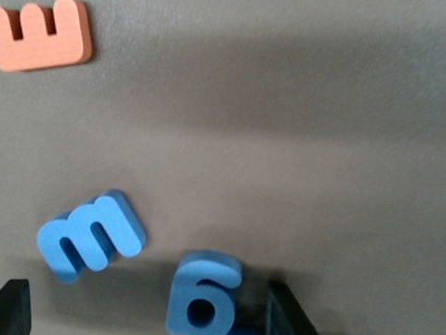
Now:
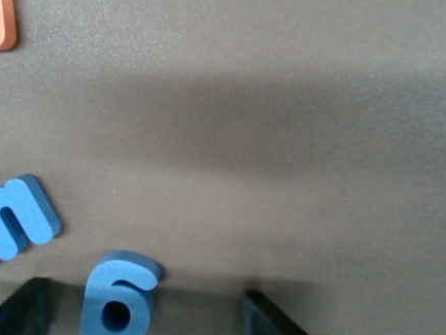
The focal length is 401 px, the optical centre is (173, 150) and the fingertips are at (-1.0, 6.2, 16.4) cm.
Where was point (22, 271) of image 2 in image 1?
[111, 279]
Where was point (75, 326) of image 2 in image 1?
[163, 323]
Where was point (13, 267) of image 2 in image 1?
[103, 277]
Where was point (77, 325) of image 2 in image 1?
[164, 322]
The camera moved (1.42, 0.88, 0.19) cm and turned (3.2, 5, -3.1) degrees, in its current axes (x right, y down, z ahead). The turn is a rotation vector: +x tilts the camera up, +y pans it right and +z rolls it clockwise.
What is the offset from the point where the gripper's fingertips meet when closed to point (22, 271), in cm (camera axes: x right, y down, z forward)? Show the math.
Same point in image 1: (111, 279)
Lens distortion: small
With the camera's turn undone = (111, 279) rotated by (-3.2, -5, 3.1) degrees = (65, 302)
Disparity in x = 65 − 22 = 43 px
Pixels from centre = 65 − 173 = -108 px
Depth = (focal length × move right − pixels from centre × move ahead) / disparity = (401 × 1.42 − (-108) × 0.19) / 43 = (569.42 − (-20.52)) / 43 = 589.94 / 43 = 13.7 cm
Right of the camera = (x − centre x) × depth / focal length = (22 − 173) × 13.7 / 401 = -5.2 cm
Down from the camera = (y − centre y) × depth / focal length = (271 − 150) × 13.7 / 401 = 4.1 cm
Offset = (right, down, depth) − fingertips = (-5.2, 4.1, 13.7) − (-1.0, 6.2, 16.4) = (-4.2, -2.1, -2.7) cm
Between the fingers? no
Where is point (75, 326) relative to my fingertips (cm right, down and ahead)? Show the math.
Same point in image 1: (163, 323)
Lens distortion: small
With the camera's turn undone = (163, 323) rotated by (-3.2, -5, 3.1) degrees = (117, 350)
Disparity in x = 117 − 75 = 42 px
Pixels from centre = 117 − 173 = -56 px
Depth = (focal length × move right − pixels from centre × move ahead) / disparity = (401 × 1.42 − (-56) × 0.19) / 42 = (569.42 − (-10.64)) / 42 = 580.06 / 42 = 13.8 cm
Right of the camera = (x − centre x) × depth / focal length = (75 − 173) × 13.8 / 401 = -3.4 cm
Down from the camera = (y − centre y) × depth / focal length = (326 − 150) × 13.8 / 401 = 6.1 cm
Offset = (right, down, depth) − fingertips = (-3.4, 6.1, 13.8) − (-1.0, 6.2, 16.4) = (-2.4, -0.1, -2.6) cm
Between the fingers? maybe
